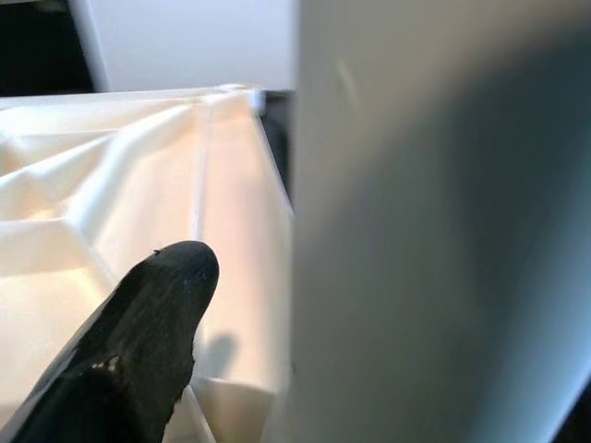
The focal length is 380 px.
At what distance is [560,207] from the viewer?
0.394 feet

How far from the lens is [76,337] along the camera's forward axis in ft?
0.28

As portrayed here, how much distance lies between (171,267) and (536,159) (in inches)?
4.84

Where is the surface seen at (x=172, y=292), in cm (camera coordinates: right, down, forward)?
(-2.3, 1.4, 7.0)

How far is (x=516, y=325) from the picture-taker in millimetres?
97

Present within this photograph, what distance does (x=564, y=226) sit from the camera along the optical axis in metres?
0.12

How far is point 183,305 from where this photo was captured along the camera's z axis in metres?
0.07

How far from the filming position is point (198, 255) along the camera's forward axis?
0.274 feet

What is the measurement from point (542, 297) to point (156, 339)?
99mm

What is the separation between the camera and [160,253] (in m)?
0.10

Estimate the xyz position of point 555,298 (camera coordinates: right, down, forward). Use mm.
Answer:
(70, 22, 100)

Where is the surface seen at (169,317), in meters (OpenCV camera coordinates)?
(-0.023, 0.018, 0.068)

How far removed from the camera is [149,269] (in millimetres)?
75

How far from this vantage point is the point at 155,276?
72 mm
